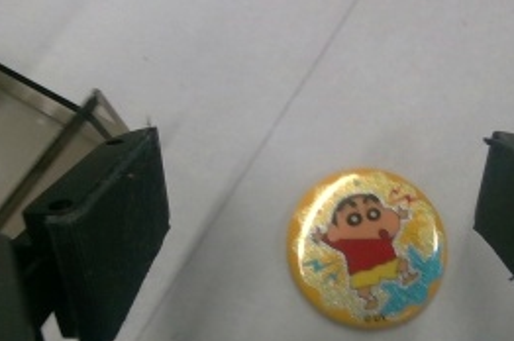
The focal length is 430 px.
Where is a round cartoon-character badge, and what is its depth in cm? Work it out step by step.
Position in the image: (367, 257)
Endpoints: (366, 169), (366, 326)
Size in the image = 326 - 169 = 157 px
True size: about 4.3 cm
Depth = focal length * true size / size in the image = 430 * 4.3 / 157 = 11.8 cm
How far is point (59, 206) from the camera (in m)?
0.067
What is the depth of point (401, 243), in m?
0.114
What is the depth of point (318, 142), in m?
0.130
